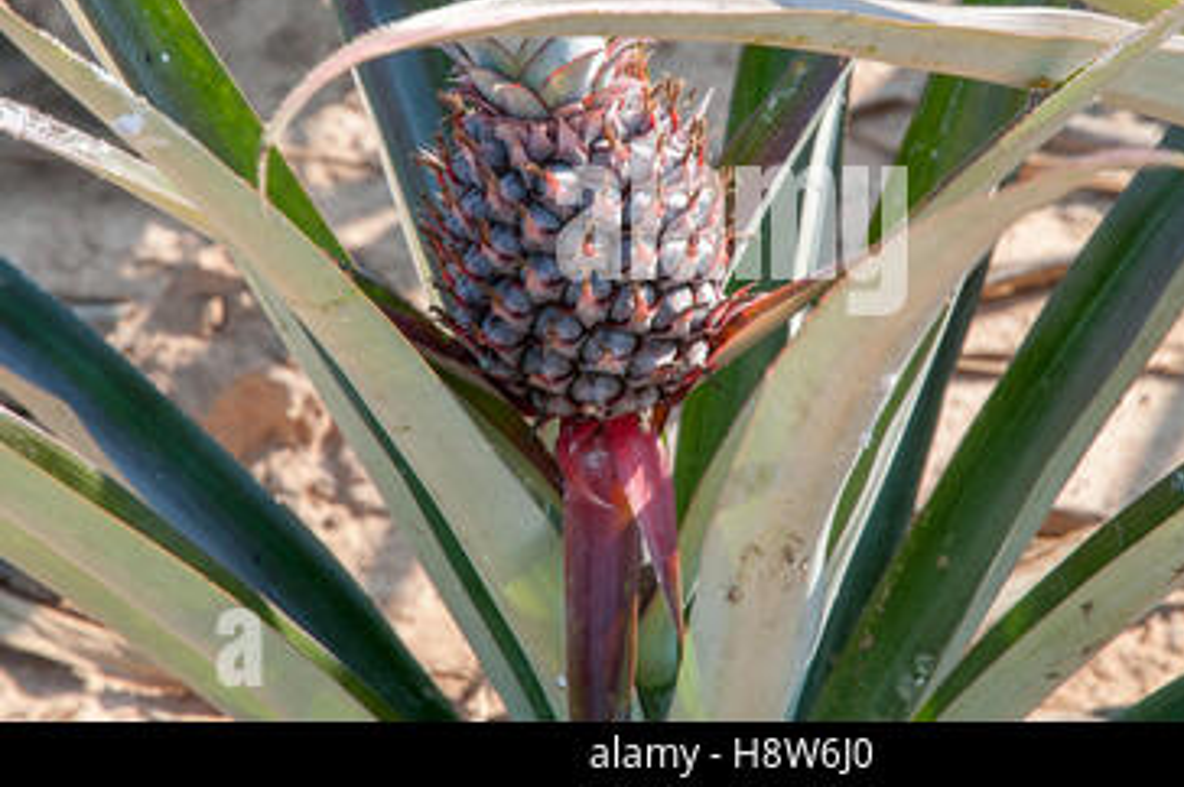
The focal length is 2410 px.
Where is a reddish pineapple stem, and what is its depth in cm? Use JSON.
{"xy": [613, 554], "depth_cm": 86.5}
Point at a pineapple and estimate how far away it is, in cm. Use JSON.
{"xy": [564, 186], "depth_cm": 83.7}
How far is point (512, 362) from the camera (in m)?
0.87
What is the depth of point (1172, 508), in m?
0.92
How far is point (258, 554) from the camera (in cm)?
99.3
